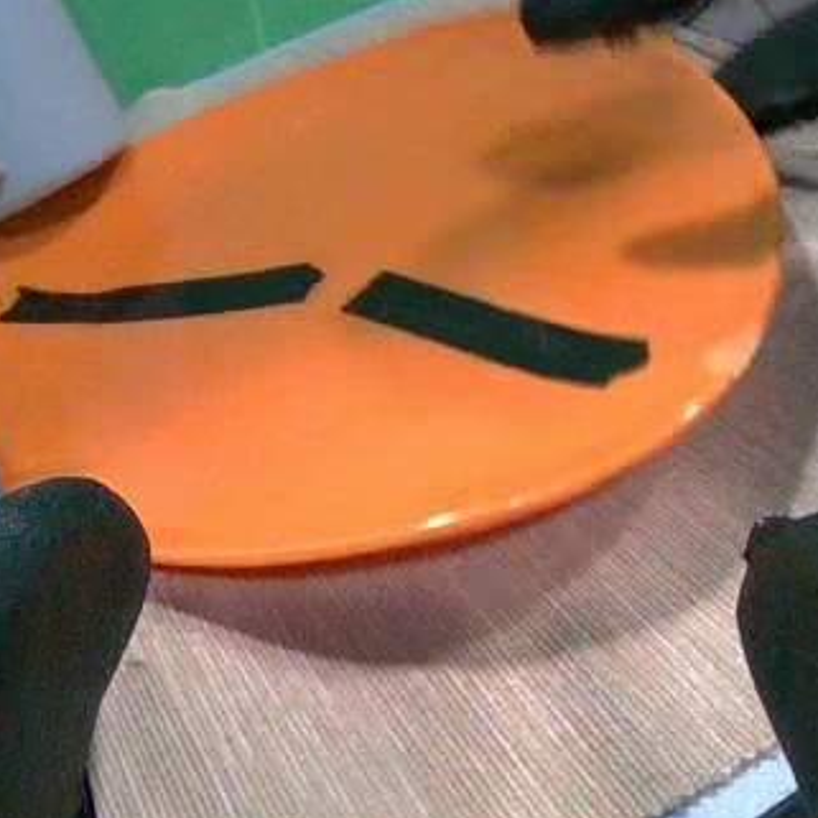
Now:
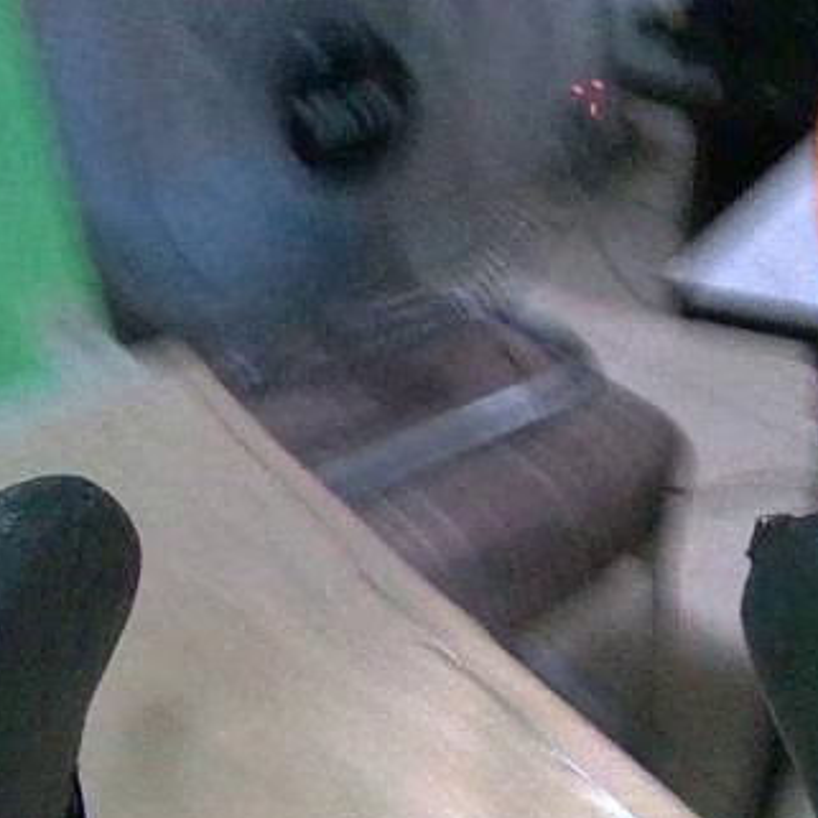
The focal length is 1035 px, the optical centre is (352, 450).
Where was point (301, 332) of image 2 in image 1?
hidden
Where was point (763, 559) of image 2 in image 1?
on the gripper
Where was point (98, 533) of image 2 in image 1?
on the gripper
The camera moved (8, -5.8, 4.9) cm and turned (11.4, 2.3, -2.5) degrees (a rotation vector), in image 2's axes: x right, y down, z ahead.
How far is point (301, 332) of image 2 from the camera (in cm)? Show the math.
In image 1: hidden, so can't triangulate
Estimated depth: about 82.4 cm
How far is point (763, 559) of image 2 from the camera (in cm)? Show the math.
In image 1: it moves with the camera, so can't triangulate
Estimated depth: about 10.1 cm
